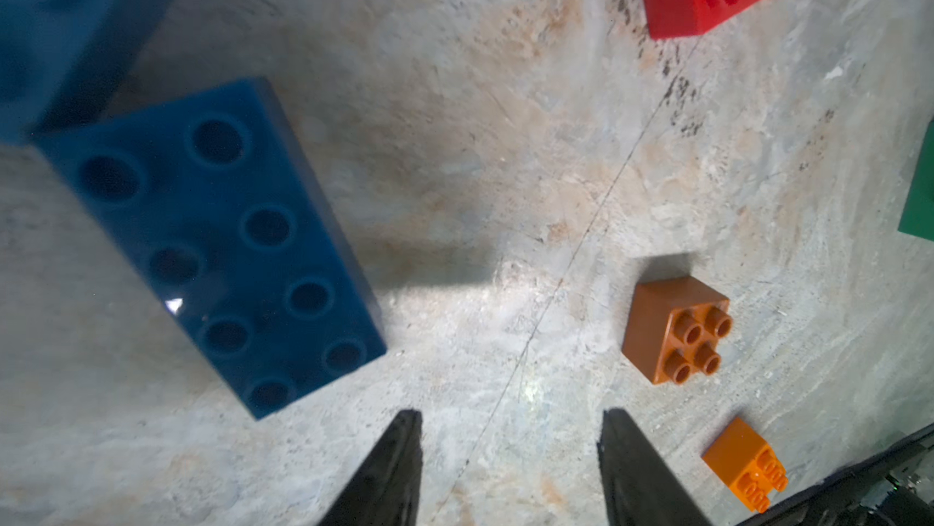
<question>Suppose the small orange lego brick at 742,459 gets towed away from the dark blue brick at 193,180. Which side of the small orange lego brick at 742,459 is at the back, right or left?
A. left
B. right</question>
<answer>A</answer>
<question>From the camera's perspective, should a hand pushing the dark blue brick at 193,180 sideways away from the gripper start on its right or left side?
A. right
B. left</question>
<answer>A</answer>
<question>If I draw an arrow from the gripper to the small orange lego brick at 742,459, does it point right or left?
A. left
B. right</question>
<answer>B</answer>
